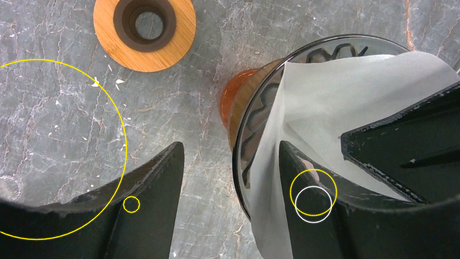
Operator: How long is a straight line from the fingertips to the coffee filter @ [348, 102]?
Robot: 7 cm
